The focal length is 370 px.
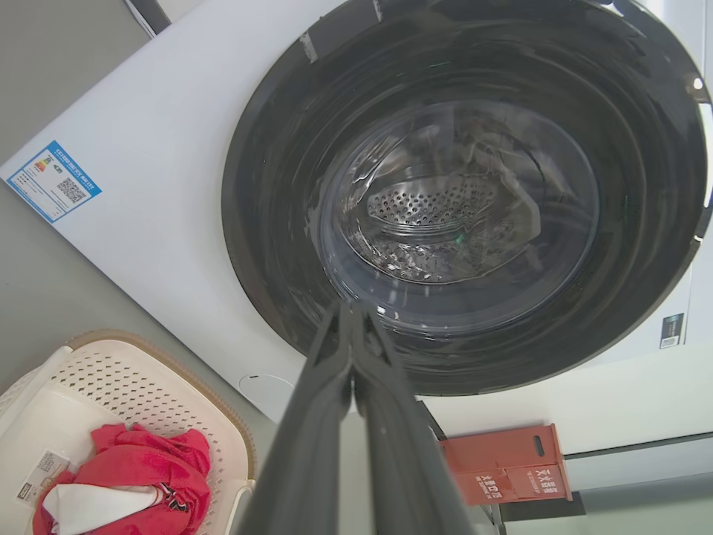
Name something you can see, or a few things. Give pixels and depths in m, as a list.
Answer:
- red box (506, 464): 1.259 m
- basket (127, 379): 0.410 m

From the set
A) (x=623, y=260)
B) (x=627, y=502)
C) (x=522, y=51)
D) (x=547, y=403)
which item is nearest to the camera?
(x=522, y=51)

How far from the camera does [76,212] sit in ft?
1.36

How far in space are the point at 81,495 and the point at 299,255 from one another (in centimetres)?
33.0

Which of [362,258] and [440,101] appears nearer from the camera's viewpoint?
[440,101]

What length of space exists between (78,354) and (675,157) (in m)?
0.58

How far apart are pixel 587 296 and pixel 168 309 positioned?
21.66 inches

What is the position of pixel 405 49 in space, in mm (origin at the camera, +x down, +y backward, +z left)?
(-167, -268, -37)

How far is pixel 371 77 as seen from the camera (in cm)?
28.6

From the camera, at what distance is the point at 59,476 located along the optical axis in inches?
14.89

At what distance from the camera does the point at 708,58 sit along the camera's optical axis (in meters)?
0.27

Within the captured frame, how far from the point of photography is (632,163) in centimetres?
31.1

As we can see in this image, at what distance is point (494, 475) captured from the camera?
1277 mm

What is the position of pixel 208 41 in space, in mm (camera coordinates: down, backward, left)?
(-190, -291, 125)

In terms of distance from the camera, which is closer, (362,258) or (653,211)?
(653,211)

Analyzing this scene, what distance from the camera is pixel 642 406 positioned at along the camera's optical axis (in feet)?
4.05

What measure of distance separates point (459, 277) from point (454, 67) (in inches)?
10.56

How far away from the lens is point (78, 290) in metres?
0.47
